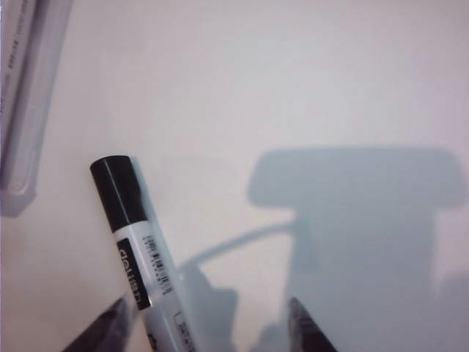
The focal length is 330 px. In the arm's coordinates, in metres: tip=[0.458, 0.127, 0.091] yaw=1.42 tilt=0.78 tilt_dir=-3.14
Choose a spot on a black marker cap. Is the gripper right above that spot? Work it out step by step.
Black marker cap: pixel (113, 172)
Where the gripper would land: (232, 288)
Error right in the image ≈ -0.049 m
Error up in the image ≈ 0.046 m
Image right, in the arm's axes = (cos(yaw), sin(yaw)) = (cos(1.42), sin(1.42)) = (0.150, 0.989)
Image up, in the arm's axes = (-sin(yaw), cos(yaw)) = (-0.989, 0.150)
Move = error right * image right + error up * image up = -0.049 * (0.150, 0.989) + 0.046 * (-0.989, 0.150) = (-0.053, -0.042) m
New position = tip + move = (0.458, 0.127) + (-0.053, -0.042) = (0.405, 0.085) m
Distance to move = sqrt((-0.053)^2 + (-0.042)^2) = 0.068 m
Lined up (within 0.02 m)? 0.068 >= 0.02, so no
